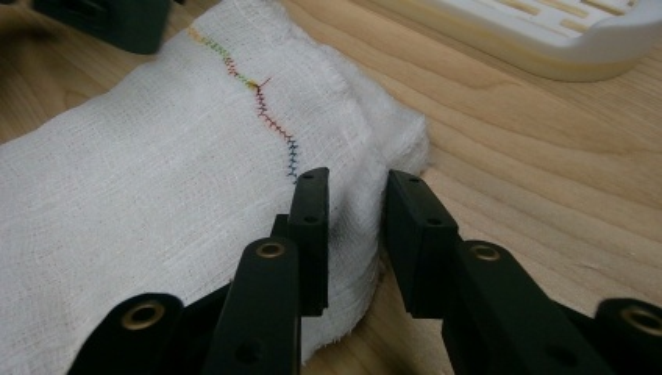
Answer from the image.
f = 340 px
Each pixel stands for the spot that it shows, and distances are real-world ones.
How far is the spot at pixel (372,144) from the spot at pixel (125,124)?
Estimated: 9.5 cm.
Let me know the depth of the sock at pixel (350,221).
I can't tell, because I don't see any sock.
distance camera the cloth at pixel (156,157)
The camera is 11.6 cm from the cloth at pixel (156,157).
Guess how far the spot at pixel (294,158) is from the lens.
It's about 10.6 cm away.
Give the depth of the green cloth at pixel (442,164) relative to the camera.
I don't see any green cloth in this image.
